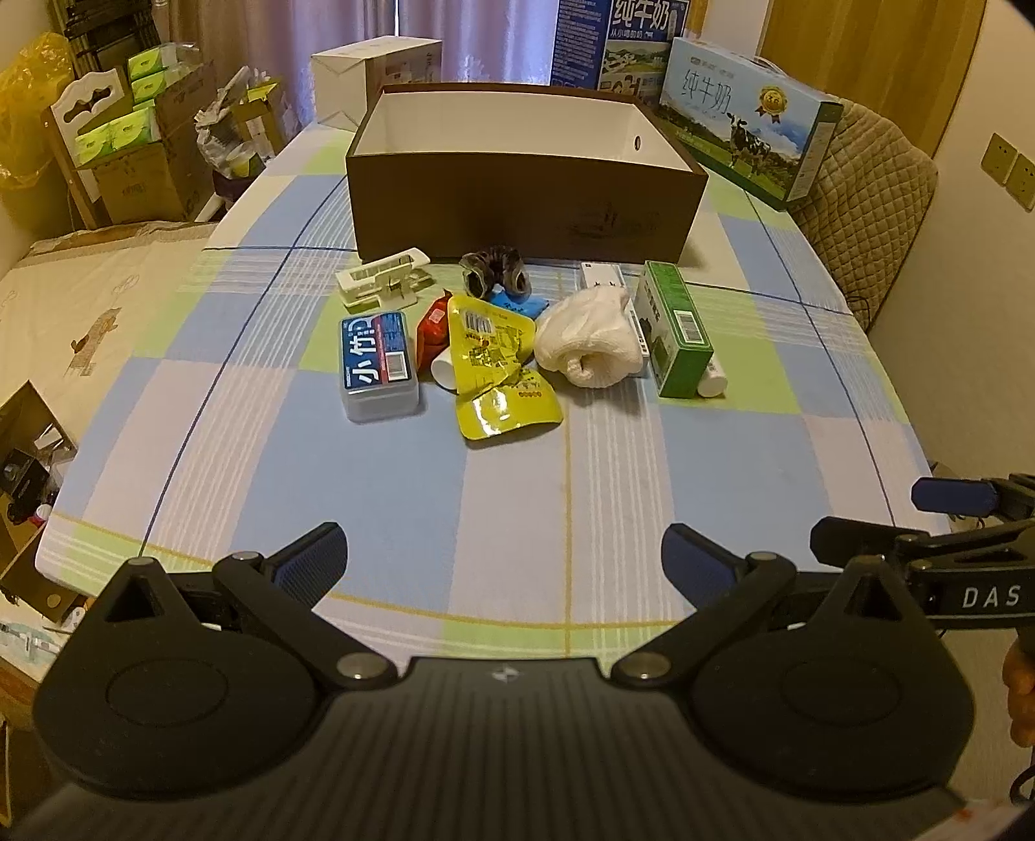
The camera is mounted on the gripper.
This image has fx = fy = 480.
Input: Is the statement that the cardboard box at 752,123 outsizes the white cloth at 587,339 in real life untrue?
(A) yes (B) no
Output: (B)
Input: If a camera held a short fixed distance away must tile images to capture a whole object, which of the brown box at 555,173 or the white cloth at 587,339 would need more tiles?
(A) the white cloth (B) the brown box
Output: (B)
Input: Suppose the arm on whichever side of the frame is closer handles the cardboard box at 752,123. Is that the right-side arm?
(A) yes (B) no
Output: (A)
